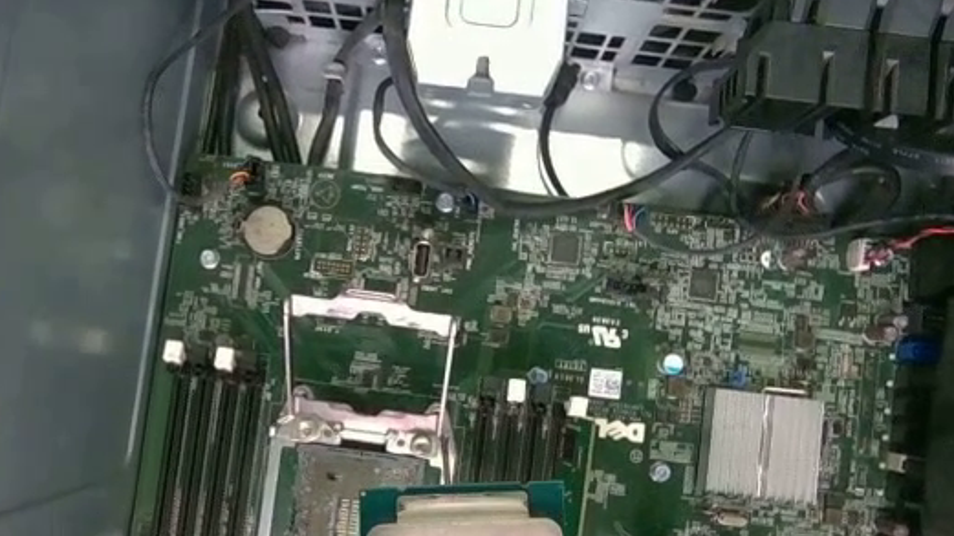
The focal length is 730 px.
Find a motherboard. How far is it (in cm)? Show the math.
Position in the image: (370, 332)
Opposite edges: (148, 410), (885, 470)
Apparent span = √((885 - 148)² + (470 - 410)²) = 739 px
True span ≈ 30.1 cm
Distance from the camera = focal length · true span / apparent span = 730 · 30.1 / 739 = 29.7 cm
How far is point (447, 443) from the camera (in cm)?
29.4
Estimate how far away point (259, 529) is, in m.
0.293
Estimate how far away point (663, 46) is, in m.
0.291
